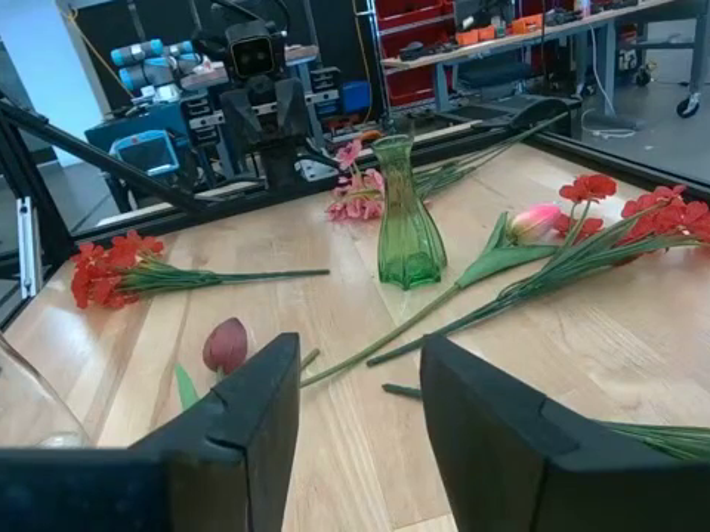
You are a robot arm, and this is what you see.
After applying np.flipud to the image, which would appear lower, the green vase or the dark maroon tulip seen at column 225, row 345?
The green vase.
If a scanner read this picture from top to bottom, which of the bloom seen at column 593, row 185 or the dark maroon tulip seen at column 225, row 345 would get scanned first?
The bloom.
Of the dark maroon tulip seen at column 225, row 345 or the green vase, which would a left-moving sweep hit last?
The dark maroon tulip.
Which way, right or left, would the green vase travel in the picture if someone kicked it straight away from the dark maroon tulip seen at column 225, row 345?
Right.
